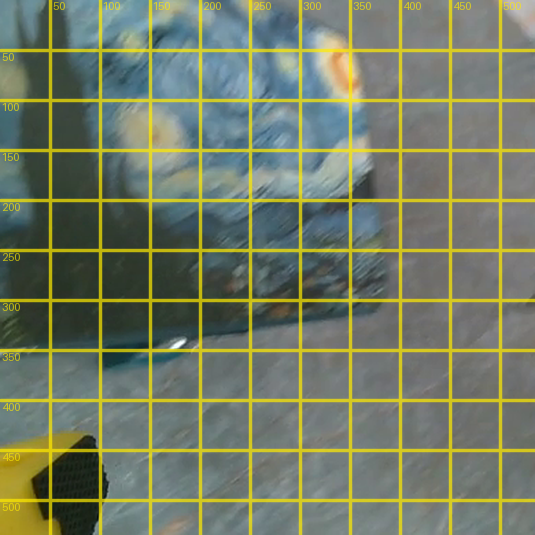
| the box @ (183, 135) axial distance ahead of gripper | 102 mm. |
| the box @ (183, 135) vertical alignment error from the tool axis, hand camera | Up by 33 mm. |
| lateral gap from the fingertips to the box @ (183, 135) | Left by 53 mm. |
